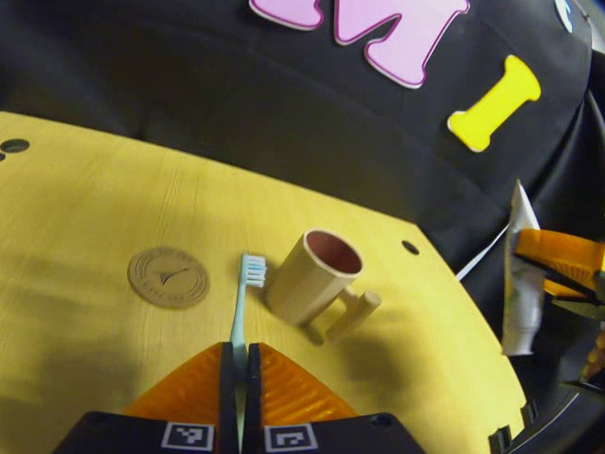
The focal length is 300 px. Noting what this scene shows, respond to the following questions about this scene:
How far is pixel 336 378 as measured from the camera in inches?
11.22

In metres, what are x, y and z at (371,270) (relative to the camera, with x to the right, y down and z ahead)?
(0.126, 0.087, 0.516)

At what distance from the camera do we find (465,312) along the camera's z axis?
56.6 cm

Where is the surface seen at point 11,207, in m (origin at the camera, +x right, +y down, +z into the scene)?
(-0.341, -0.024, 0.222)

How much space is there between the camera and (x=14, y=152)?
28.2 centimetres

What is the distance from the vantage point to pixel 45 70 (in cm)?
29.1

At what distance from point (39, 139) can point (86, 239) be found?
0.974 feet

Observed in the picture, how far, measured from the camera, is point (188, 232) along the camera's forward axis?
369 millimetres

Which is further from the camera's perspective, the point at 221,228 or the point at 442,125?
the point at 442,125

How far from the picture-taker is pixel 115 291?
0.786 ft

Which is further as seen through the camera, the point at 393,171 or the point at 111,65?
the point at 393,171

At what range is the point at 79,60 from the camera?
307 millimetres

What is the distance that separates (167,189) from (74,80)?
0.296 meters

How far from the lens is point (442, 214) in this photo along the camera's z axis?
803 mm

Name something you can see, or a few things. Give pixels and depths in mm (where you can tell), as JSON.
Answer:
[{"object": "beige cup", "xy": [311, 278], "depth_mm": 280}, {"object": "pale blue toothbrush", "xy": [251, 271]}, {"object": "yellow wooden table", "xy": [5, 249], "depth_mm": 185}, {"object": "round cork coaster", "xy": [168, 277], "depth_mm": 290}, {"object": "tube", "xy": [520, 295]}]

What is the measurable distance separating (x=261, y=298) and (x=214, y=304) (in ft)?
0.201

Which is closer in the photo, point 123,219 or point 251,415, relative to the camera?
point 251,415

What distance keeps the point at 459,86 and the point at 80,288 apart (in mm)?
738
